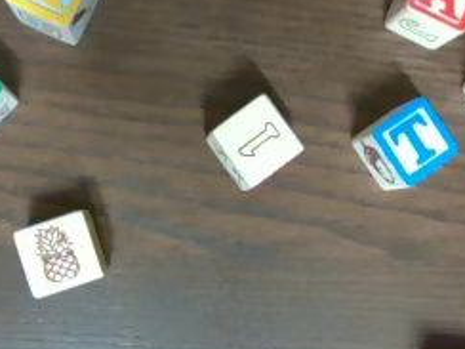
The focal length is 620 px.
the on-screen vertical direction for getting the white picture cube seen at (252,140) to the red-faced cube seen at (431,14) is up
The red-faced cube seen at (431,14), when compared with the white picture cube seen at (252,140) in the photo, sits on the right.
